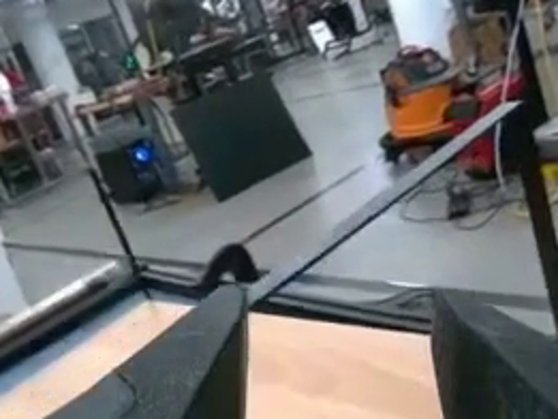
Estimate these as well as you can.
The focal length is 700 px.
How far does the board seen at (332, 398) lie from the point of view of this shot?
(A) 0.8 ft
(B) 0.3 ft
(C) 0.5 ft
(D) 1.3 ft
(D)
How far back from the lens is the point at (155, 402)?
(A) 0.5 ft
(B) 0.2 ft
(B)
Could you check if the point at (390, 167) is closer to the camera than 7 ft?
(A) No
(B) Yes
(A)
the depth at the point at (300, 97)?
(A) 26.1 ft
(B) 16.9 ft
(B)
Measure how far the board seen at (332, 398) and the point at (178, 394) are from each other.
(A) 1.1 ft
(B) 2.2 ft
(A)
